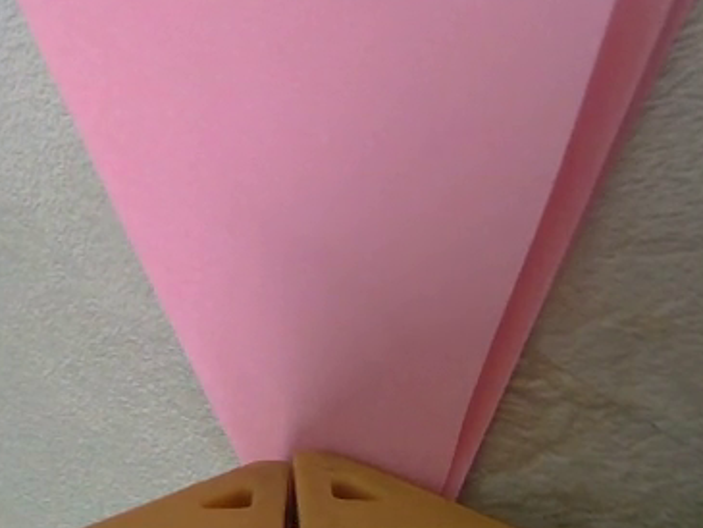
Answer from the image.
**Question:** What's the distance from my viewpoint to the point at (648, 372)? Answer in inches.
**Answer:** 2.7

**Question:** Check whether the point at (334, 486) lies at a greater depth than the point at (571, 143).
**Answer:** Yes.

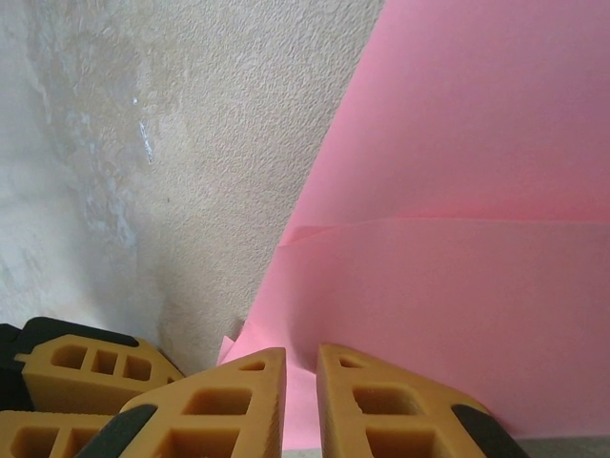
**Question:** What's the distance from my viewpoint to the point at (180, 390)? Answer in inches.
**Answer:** 2.7

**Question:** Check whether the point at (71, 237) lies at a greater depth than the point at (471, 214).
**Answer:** Yes.

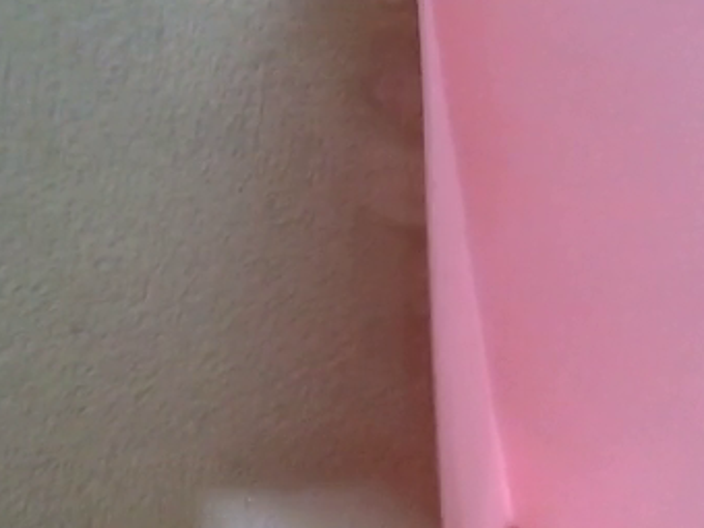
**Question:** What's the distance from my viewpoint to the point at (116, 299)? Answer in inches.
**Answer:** 3.5

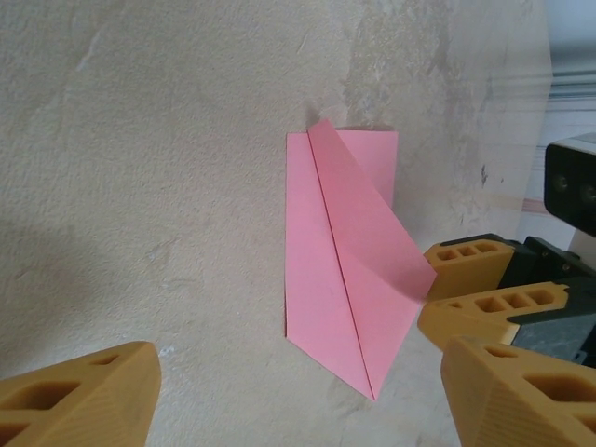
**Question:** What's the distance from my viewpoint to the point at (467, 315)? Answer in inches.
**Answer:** 6.3

